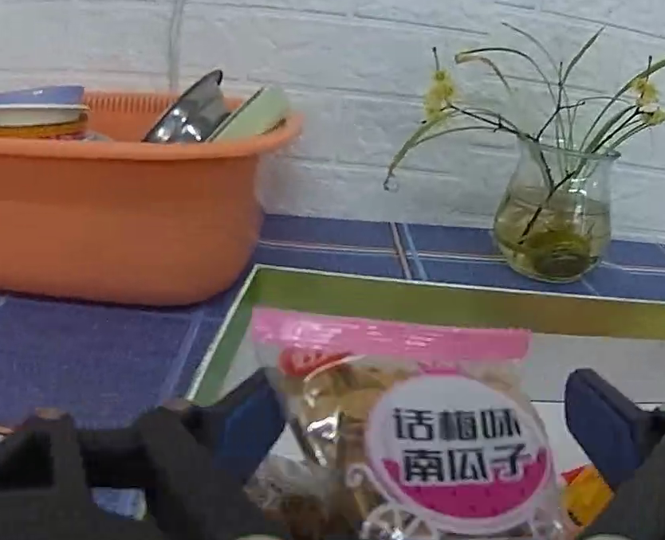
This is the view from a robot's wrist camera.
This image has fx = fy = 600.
The image puts point x=627, y=440 at a depth of 104 mm.
Seen from the camera, point x=416, y=178 lies at a depth of 617 mm.
Weighing point x=317, y=397 against point x=514, y=240 for camera distance, the nearer is point x=317, y=397.
Relative to the camera, point x=179, y=158 sits at a depth of 326 mm.
Measured point to point, point x=416, y=178 and point x=627, y=440 are 530 mm apart.
Along the camera's viewing axis, point x=346, y=3 is 549 mm out.
Going straight from point x=317, y=397 to point x=514, y=240 covers 419 mm.
